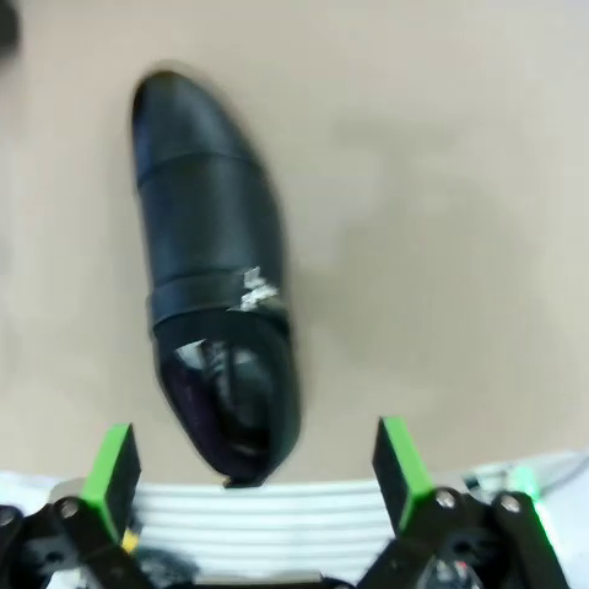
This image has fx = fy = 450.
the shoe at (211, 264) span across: 8.0 centimetres
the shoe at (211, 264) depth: 24.0 centimetres
